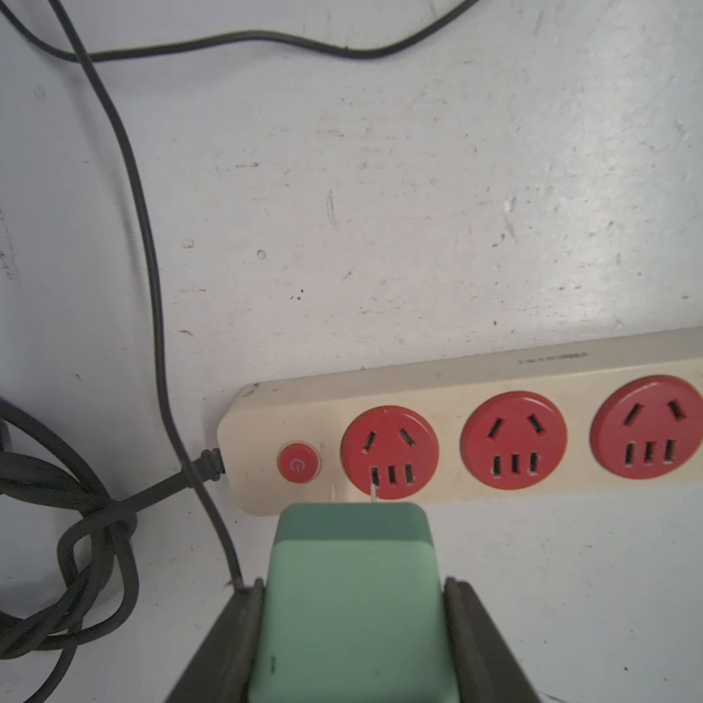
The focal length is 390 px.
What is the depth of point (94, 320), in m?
0.179
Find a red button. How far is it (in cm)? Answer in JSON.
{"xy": [298, 464], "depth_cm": 15.2}
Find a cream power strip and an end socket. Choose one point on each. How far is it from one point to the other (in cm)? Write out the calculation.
Cream power strip: pixel (455, 382), depth ≈ 14.3 cm
End socket: pixel (389, 452), depth ≈ 14.6 cm
Offset in the image plane ≈ 3.4 cm
Depth offset = 14.6 - 14.3 = 0.3 cm
Straight-line distance = √(offset in the image plane² + depth offset²) = √(3.4² + 0.3²) = 3.4 cm
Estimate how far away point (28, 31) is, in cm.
14.3
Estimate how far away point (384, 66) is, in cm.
13.7
